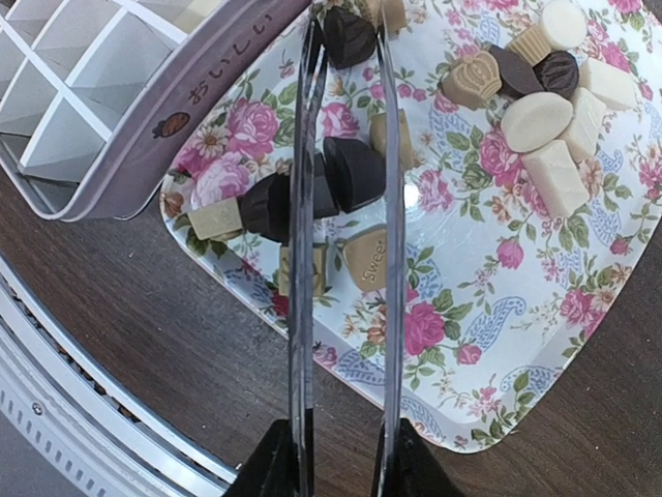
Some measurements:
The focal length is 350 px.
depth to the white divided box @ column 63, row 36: 117 mm
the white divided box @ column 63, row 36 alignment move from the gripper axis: 139 mm to the left, 136 mm up
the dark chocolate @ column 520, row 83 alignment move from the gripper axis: 84 mm to the right, 101 mm up
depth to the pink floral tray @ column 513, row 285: 159 mm
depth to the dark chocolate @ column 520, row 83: 137 mm
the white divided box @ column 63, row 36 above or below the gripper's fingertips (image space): above
